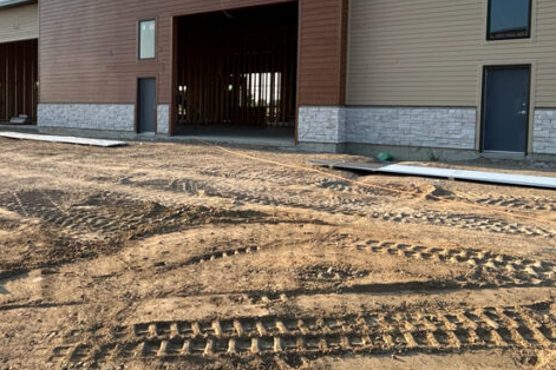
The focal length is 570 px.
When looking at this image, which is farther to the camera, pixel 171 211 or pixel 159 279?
pixel 171 211

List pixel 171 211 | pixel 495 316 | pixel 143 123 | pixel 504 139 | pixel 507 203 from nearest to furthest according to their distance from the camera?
pixel 495 316 < pixel 171 211 < pixel 507 203 < pixel 504 139 < pixel 143 123

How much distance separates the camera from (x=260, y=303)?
4.55 m

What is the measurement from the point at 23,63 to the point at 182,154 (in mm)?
22435

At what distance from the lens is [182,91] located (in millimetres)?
34497

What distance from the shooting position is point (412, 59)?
58.1 ft

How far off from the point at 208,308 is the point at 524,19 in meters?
14.7

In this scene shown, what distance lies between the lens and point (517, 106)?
16.6 metres

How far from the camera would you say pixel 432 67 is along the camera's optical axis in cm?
1741

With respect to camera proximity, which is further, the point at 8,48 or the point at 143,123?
the point at 8,48

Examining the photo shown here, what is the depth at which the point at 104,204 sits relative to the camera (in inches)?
327

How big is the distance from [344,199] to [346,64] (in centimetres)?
1020

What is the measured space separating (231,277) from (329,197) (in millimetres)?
4612

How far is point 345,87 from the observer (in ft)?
61.6

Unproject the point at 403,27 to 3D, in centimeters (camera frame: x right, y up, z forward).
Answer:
(365, 477, 1776)

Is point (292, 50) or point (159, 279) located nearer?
point (159, 279)

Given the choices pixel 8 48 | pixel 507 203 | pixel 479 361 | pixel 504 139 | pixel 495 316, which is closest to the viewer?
pixel 479 361

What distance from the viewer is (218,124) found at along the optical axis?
35.5 m

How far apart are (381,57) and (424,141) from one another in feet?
9.62

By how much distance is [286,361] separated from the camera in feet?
11.9

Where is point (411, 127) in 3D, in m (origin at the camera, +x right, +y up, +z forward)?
(3.89, 1.75, 17.87)

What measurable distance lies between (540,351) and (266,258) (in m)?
2.58

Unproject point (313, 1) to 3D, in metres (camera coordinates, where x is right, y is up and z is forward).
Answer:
(1.04, 5.87, 18.32)
